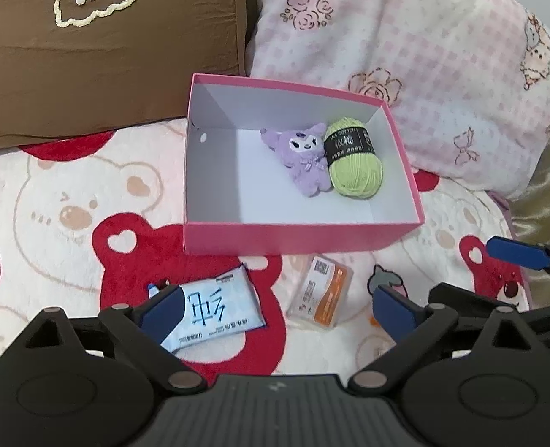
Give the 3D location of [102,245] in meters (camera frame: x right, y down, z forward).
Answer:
(-0.218, 0.029, 0.357)

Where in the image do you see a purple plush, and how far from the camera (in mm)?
[304, 155], 443 mm

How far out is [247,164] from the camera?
0.454 metres

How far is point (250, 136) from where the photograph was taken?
0.474 metres

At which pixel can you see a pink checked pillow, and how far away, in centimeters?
[399,39], 38.2 centimeters

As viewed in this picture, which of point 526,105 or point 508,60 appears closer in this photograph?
point 508,60

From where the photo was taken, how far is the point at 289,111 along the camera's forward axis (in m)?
0.444

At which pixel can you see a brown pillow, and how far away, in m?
(82, 60), 0.320 m

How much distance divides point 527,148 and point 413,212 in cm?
38.8

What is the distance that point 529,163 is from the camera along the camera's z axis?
1.669 feet

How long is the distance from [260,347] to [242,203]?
0.627ft

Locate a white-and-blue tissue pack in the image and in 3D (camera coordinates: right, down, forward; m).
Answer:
(217, 309), at (-0.066, 0.099, 0.350)

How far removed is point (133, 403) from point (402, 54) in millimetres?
505

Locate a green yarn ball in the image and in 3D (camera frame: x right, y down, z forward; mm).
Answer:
(352, 161), at (107, -85, 423)

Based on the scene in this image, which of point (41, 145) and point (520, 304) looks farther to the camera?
point (520, 304)

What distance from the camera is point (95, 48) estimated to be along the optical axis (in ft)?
1.039

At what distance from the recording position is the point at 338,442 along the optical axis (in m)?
0.044

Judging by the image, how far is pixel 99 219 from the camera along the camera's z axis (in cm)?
36.9

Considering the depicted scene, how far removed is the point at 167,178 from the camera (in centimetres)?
41.3

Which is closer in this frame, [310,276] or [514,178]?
[310,276]

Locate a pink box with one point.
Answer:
(297, 237)

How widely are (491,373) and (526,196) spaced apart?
3.465 ft

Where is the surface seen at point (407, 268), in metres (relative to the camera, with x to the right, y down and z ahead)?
(0.204, 0.070, 0.453)
